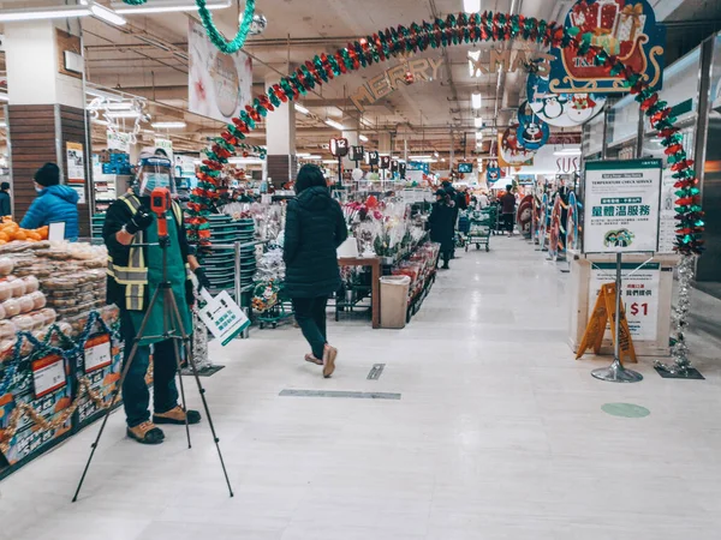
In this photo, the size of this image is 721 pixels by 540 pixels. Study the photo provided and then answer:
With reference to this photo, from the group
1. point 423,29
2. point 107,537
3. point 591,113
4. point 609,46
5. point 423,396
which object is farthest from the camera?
point 591,113

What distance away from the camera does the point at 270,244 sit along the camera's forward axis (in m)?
6.82

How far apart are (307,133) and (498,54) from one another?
83.4ft

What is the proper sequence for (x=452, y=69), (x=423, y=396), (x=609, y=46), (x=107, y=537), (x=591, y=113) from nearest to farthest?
(x=107, y=537)
(x=423, y=396)
(x=609, y=46)
(x=591, y=113)
(x=452, y=69)

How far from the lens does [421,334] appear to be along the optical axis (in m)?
5.98

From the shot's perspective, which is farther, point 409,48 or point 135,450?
point 409,48

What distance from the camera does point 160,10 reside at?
21.8ft

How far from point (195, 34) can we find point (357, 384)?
5674 mm

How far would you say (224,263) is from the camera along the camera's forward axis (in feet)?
19.1

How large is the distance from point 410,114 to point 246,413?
22322mm

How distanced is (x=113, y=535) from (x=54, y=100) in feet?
25.9

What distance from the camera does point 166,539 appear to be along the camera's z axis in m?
2.44

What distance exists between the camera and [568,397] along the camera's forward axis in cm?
408

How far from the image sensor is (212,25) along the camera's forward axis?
4.53 m

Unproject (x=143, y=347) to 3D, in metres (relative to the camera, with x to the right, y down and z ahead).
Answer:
(-1.22, 0.43, 3.35)

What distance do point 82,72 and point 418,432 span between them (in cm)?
833

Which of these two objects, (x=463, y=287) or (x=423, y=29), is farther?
(x=463, y=287)

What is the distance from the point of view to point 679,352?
4.65 metres

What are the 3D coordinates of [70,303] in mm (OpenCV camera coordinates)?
(-1707, 194, 3512)

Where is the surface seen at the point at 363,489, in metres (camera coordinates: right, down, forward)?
(0.01, 1.04, 2.83)

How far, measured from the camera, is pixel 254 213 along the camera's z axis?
700cm

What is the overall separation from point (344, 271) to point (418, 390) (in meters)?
2.48
